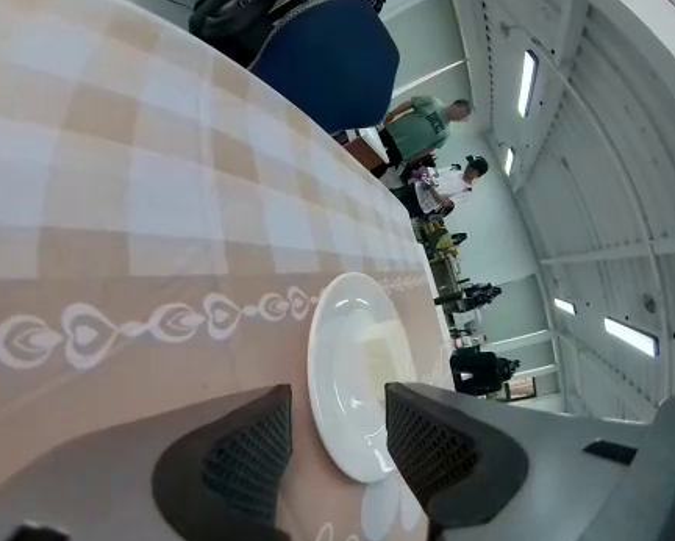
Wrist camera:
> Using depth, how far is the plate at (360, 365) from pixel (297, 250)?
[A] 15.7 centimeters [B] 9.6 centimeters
[B]
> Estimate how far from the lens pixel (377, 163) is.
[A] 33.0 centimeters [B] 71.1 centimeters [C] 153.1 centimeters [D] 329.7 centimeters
[C]
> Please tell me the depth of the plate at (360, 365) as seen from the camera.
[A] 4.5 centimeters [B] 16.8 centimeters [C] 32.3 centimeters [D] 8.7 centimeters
[B]
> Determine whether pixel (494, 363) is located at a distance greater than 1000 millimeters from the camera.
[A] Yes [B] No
[A]
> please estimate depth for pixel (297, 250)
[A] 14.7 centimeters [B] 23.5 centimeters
[A]
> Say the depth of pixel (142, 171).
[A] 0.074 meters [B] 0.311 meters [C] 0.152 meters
[A]
